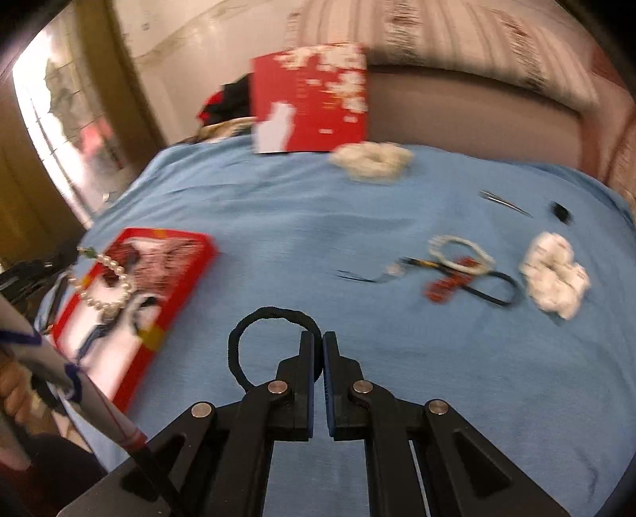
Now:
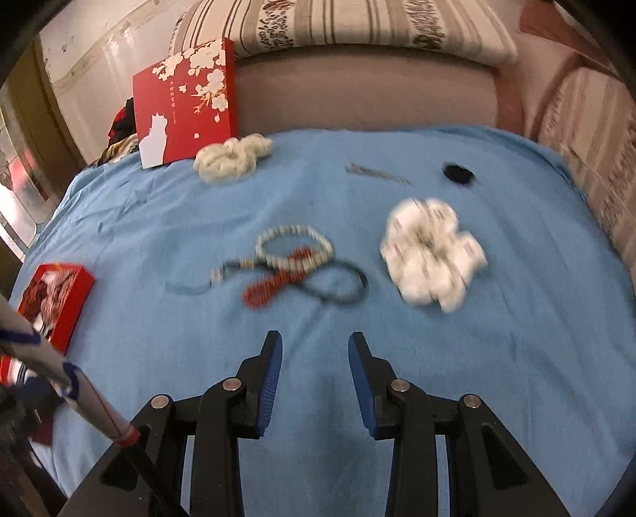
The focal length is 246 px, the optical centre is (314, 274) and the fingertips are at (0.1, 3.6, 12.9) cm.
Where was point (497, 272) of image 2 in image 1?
[590, 297]
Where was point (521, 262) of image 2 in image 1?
[603, 291]
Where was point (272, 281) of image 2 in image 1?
[448, 281]
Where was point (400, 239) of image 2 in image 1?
[538, 261]
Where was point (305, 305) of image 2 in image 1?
[474, 304]
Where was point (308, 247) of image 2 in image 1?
[473, 257]
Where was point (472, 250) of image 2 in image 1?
[581, 277]
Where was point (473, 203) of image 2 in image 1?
[572, 238]
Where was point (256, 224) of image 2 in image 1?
[418, 228]
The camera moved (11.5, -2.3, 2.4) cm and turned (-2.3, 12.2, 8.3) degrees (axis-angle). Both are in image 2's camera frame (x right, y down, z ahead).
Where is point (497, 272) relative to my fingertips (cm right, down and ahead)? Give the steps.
Match in image 1: (590, 297)
Lens distortion: too large to triangulate
Estimated depth ≈ 17.9 cm
Right of the camera ≈ 16.7 cm
Down from the camera ≈ -0.2 cm
Offset = (right, down, depth) - fingertips = (16.7, -0.2, 17.9) - (0.1, 3.6, 12.9) = (16.6, -3.8, 5.0) cm
Between the fingers? no
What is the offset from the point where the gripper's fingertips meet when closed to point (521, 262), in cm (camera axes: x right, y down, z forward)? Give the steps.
Match in image 1: (603, 291)
Lens distortion: too large to triangulate
Estimated depth ≈ 17.7 cm
Right of the camera ≈ 20.4 cm
Down from the camera ≈ -1.2 cm
Offset = (right, down, depth) - fingertips = (20.4, -1.2, 17.7) - (0.1, 3.6, 12.9) = (20.3, -4.8, 4.8) cm
Between the fingers? no
